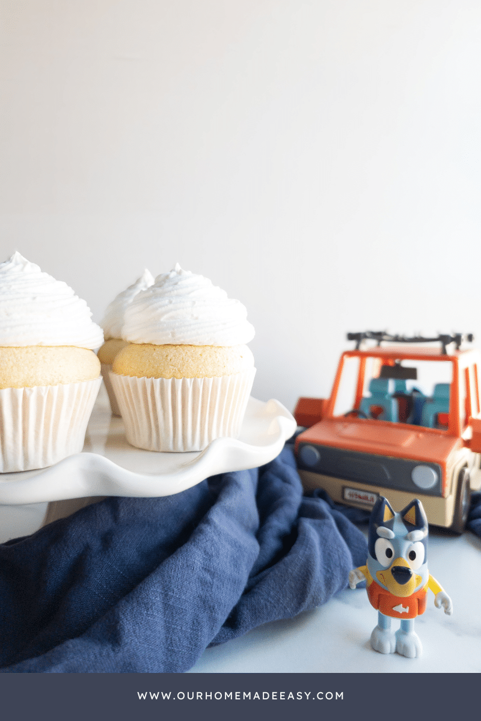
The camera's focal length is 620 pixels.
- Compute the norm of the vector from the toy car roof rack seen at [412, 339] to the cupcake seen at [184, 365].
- roughly 21.8 centimeters
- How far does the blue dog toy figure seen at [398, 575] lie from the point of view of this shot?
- roughly 25.4 centimeters
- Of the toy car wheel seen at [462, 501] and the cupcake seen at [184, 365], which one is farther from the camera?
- the toy car wheel
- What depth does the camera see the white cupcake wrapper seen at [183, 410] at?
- roughly 28.5 centimeters
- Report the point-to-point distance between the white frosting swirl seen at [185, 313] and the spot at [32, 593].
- roughly 13.7 centimeters
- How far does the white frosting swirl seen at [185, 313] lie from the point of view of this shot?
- roughly 27.9 centimeters
